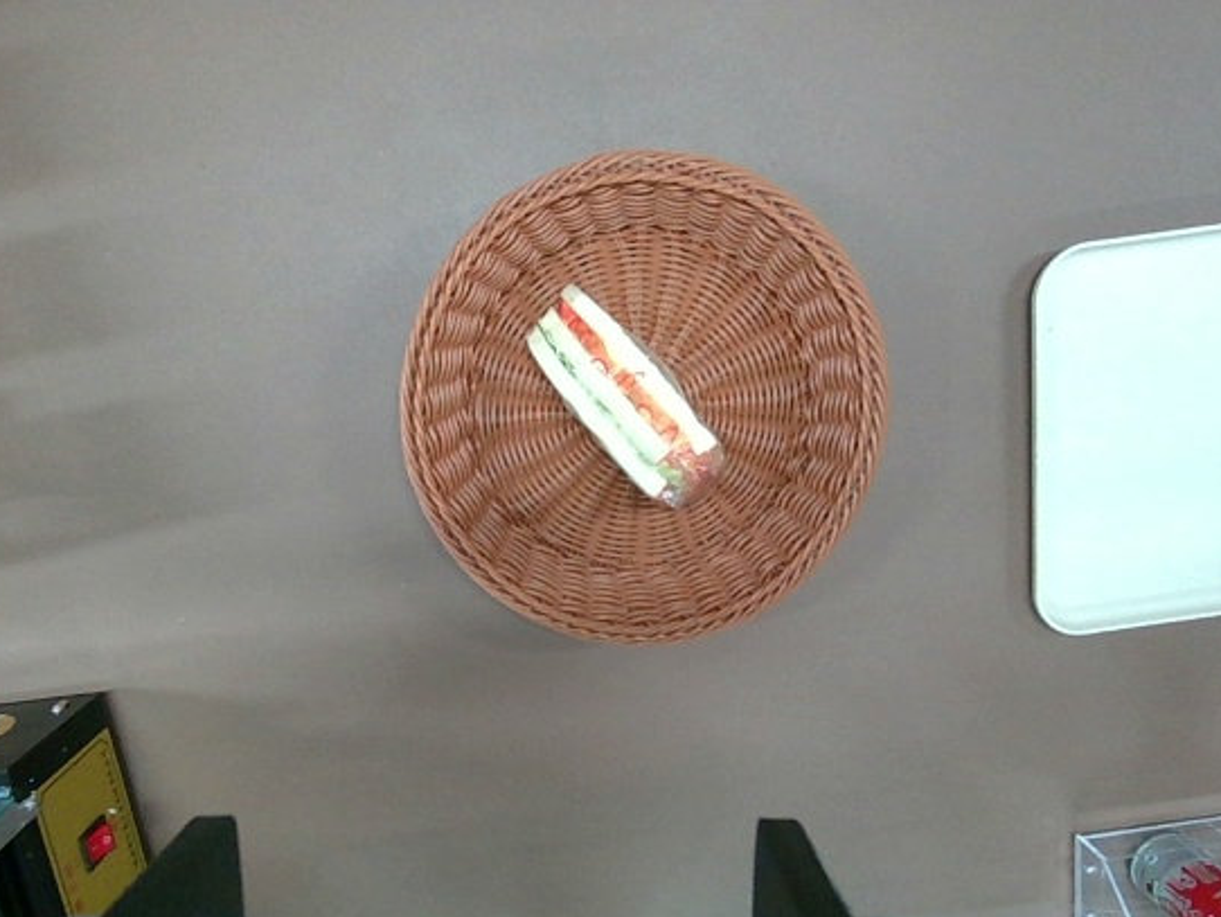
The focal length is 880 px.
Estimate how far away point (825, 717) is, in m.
0.635
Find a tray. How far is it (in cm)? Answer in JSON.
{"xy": [1161, 325], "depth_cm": 57.2}
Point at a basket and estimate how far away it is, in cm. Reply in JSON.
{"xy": [701, 257], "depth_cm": 54.5}
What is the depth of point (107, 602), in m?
0.602
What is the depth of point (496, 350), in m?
0.555
